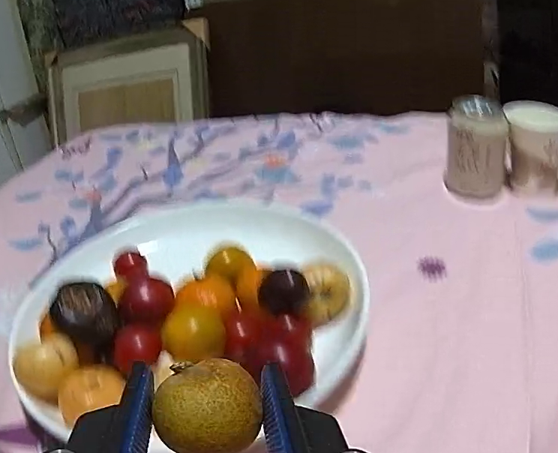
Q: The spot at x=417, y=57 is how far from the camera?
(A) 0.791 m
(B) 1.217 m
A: B
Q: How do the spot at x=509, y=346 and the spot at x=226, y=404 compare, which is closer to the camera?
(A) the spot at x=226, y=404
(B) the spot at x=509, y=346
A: A
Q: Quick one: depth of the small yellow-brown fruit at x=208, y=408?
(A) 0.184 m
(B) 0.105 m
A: B
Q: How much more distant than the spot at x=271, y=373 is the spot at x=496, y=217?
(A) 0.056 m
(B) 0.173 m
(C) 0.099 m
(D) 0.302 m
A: D
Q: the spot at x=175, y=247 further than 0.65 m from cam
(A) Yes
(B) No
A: B
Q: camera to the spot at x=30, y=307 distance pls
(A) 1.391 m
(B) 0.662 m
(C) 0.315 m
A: C
